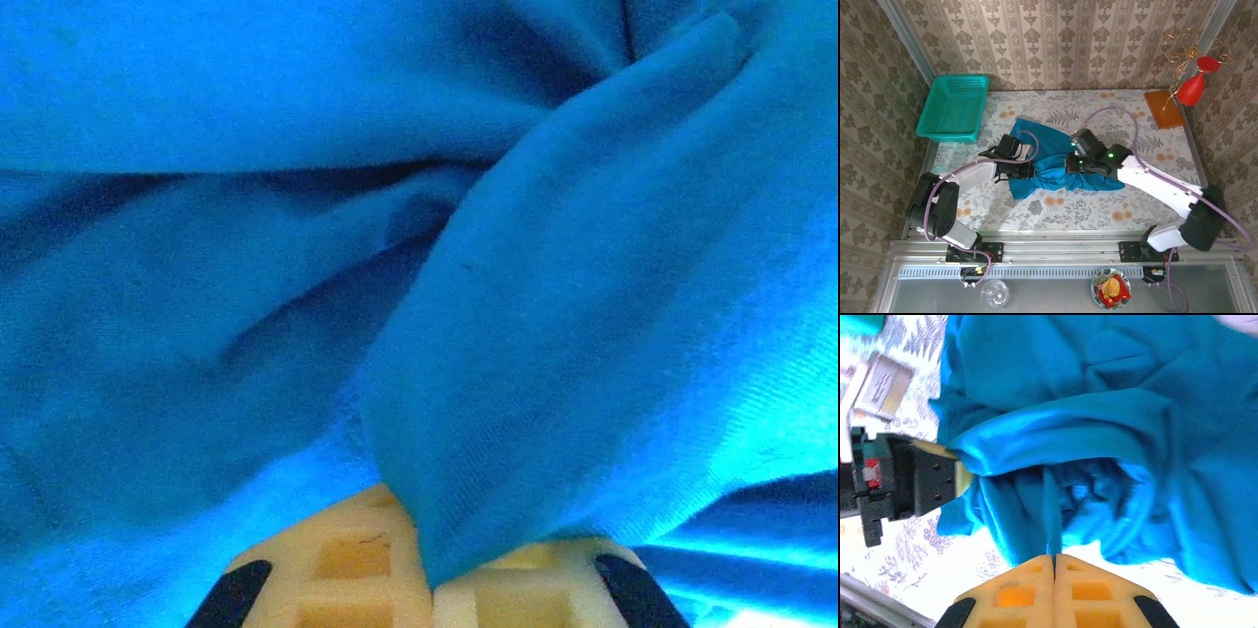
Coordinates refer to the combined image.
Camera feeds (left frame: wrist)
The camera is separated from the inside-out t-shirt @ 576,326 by 8.4 cm.
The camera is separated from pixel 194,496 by 11.4 cm.
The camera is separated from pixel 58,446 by 10.6 cm.
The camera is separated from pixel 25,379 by 10.2 cm.
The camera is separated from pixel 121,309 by 10.6 cm.
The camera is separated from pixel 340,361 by 12.0 cm.
